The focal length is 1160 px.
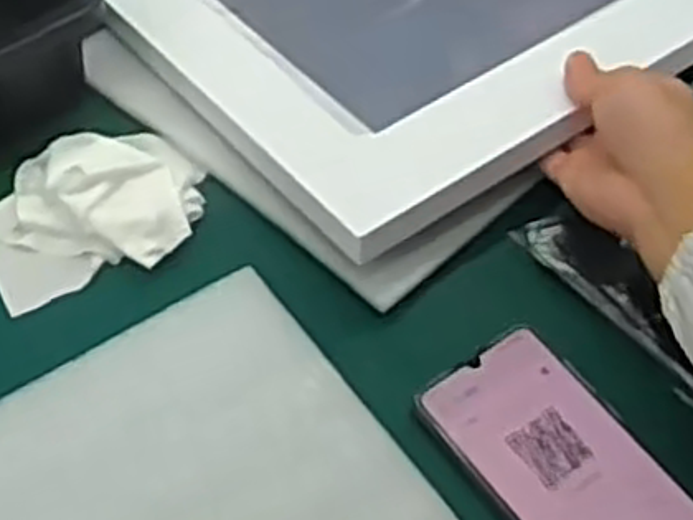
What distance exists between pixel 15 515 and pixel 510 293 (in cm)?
24.7

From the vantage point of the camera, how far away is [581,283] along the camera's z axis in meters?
0.56

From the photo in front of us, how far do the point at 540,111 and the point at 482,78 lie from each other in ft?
0.11

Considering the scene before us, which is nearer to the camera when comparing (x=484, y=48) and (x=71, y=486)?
(x=71, y=486)

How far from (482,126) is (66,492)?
0.821 feet

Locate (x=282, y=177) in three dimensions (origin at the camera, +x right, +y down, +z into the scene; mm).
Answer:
(-31, -40, 552)

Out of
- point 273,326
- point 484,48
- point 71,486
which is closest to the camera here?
point 71,486

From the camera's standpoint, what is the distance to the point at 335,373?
0.52 metres

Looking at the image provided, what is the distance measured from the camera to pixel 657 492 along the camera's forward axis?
0.50 metres

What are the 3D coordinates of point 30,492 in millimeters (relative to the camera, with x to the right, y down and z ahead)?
(-131, 96, 480)

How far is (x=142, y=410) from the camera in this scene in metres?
0.51

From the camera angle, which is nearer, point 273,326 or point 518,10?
point 273,326

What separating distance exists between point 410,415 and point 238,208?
0.449 feet

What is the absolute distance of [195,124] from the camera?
592 millimetres

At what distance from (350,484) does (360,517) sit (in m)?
0.01

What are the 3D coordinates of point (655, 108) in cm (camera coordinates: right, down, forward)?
(13.6, -6.7, 51.3)

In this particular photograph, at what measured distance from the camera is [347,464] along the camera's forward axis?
501mm

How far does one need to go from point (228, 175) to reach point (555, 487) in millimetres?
218

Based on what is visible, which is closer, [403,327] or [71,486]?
[71,486]

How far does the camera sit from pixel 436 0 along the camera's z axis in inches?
24.66

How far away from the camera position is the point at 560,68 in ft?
1.85

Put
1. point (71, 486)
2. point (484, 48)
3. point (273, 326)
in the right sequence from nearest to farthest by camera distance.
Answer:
point (71, 486), point (273, 326), point (484, 48)

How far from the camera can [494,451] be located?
505mm
